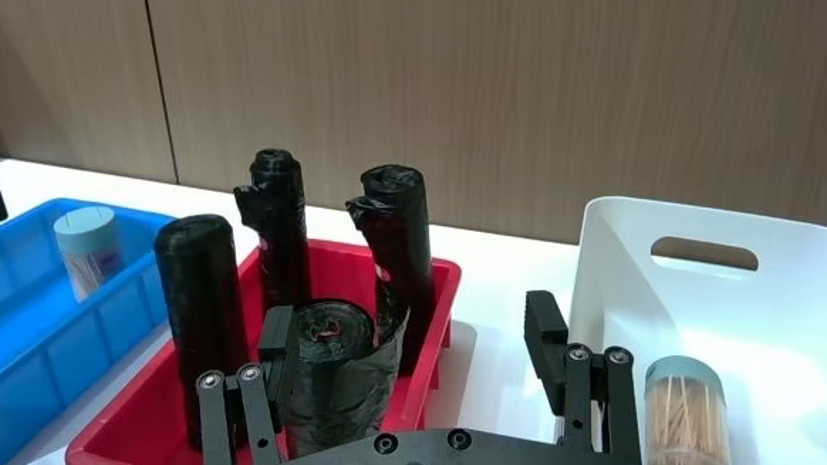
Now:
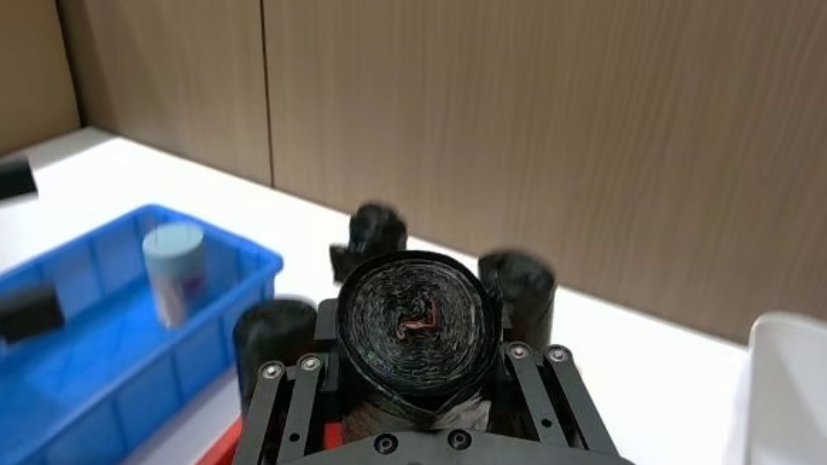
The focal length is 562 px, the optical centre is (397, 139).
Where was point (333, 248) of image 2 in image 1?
[237, 188]
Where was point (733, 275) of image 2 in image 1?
[583, 189]
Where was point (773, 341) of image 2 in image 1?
[603, 214]
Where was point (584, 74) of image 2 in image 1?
[442, 36]
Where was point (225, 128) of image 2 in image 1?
[123, 133]
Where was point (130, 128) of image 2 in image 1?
[21, 150]
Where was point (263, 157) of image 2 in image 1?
[165, 156]
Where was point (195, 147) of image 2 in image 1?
[94, 157]
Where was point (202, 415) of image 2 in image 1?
[132, 370]
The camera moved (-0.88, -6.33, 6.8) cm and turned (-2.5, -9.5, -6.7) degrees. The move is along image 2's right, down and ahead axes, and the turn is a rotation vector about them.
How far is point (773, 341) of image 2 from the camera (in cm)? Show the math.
Same point in image 1: (603, 214)
Lens distortion: small
Without the rotation = (603, 214) rotated by (2.5, 9.5, 6.7) degrees = (705, 225)
Disparity in y = 225 - 341 = -116 px
Pixels from centre = 225 - 139 = 86 px
Depth = (focal length * move down - pixels from centre * move ahead) / disparity = (562 * (-6.33) - 86 * 6.8) / (-116) = (-3557.46 - 584.8) / (-116) = -4142.26 / (-116) = 35.7 cm
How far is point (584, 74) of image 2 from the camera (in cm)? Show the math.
Same point in image 1: (442, 36)
Lens distortion: small
Without the rotation = (442, 36) rotated by (2.5, 9.5, 6.7) degrees = (552, 19)
Disparity in y = 19 - 74 = -55 px
Pixels from centre = 19 - 139 = -120 px
Depth = (focal length * move down - pixels from centre * move ahead) / disparity = (562 * (-6.33) - (-120) * 6.8) / (-55) = (-3557.46 - (-816)) / (-55) = -2741.46 / (-55) = 49.8 cm
